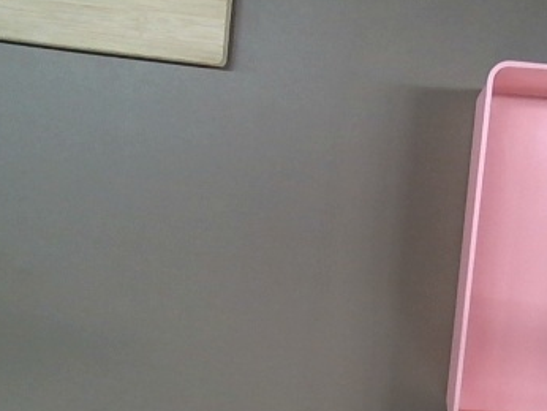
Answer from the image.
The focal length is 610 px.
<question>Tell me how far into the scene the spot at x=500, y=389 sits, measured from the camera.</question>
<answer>around 55 cm</answer>
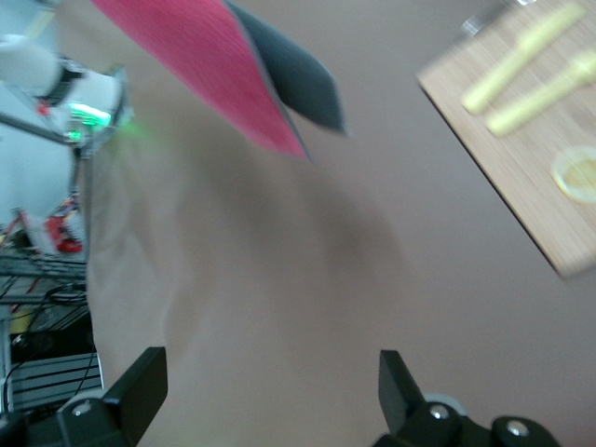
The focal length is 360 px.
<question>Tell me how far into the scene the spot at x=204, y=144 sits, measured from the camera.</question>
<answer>around 76 cm</answer>
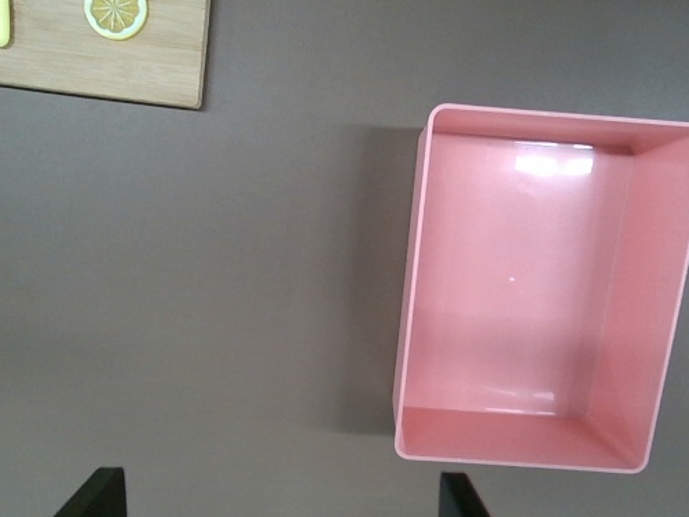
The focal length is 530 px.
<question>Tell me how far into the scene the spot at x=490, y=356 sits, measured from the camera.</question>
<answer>around 58 cm</answer>
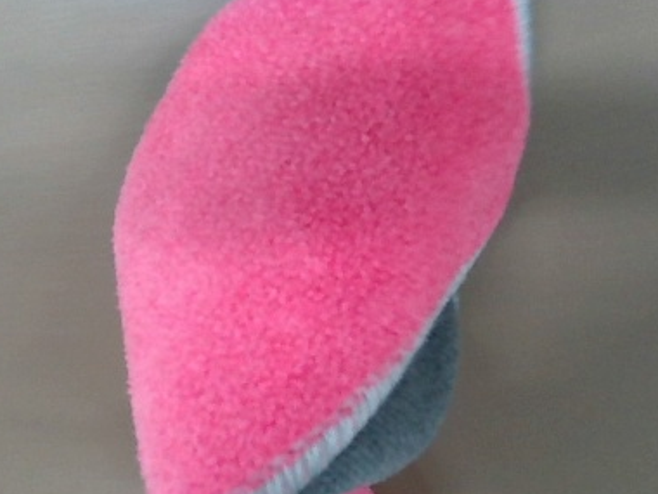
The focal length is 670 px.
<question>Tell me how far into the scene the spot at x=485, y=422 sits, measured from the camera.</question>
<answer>around 19 cm</answer>
